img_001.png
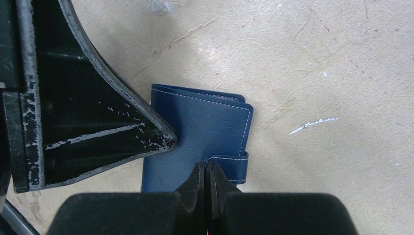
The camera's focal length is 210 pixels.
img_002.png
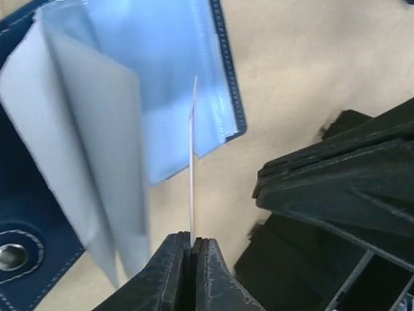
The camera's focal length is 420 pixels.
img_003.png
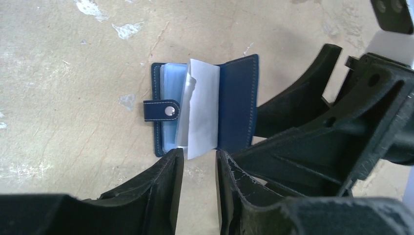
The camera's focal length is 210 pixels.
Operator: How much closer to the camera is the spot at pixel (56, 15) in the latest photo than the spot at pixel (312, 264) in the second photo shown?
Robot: 79 mm
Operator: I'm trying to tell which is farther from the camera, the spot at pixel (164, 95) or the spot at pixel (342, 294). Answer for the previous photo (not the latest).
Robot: The spot at pixel (342, 294)
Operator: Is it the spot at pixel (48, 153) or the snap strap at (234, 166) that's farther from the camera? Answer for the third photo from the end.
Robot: The snap strap at (234, 166)
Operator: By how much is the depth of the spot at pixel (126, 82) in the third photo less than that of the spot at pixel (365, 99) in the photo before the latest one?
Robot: 107 mm
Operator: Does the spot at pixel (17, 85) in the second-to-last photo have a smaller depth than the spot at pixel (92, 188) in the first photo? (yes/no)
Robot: Yes
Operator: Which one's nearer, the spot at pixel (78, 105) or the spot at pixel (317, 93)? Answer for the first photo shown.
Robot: The spot at pixel (78, 105)
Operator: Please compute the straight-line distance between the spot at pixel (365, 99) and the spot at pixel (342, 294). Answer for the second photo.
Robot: Approx. 155 mm
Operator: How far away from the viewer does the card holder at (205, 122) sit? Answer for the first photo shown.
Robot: Approx. 155 mm
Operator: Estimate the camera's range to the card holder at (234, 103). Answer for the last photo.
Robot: Approx. 209 mm
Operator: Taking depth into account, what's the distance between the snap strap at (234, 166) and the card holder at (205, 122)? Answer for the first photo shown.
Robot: Approx. 39 mm
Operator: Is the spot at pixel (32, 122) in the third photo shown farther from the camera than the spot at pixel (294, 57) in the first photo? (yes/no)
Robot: Yes
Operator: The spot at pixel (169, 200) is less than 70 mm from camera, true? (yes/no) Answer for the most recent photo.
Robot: No
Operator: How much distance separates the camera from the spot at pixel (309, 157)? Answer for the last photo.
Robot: Approx. 153 mm
